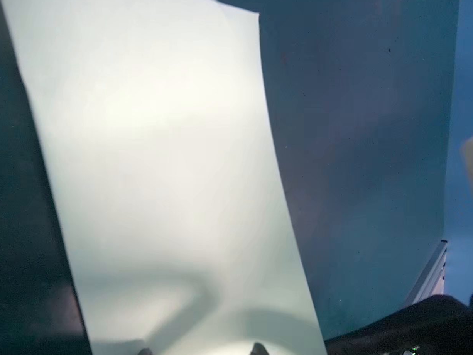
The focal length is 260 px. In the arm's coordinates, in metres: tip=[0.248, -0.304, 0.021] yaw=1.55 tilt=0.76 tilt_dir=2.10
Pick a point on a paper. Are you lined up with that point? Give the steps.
Paper: at (140, 64)
Spot straight below the gripper: (180, 332)
Offset right in the image ≈ -0.016 m
Offset up in the image ≈ 0.092 m
Image right, in the arm's axes = (cos(yaw), sin(yaw)) = (cos(1.55), sin(1.55)) = (0.021, 1.000)
Image up, in the arm's axes = (-sin(yaw), cos(yaw)) = (-1.000, 0.021)
Move = offset right × image right + offset up × image up = -0.016 × (0.021, 1.000) + 0.092 × (-1.000, 0.021) = (-0.092, -0.014) m
Target = tip + move = (0.248, -0.304) + (-0.092, -0.014) = (0.156, -0.318) m
Length of the move = √((-0.092)² + (-0.014)²) = 0.093 m
Lined up (within 0.02 m)? 0.093 ≥ 0.02, so no
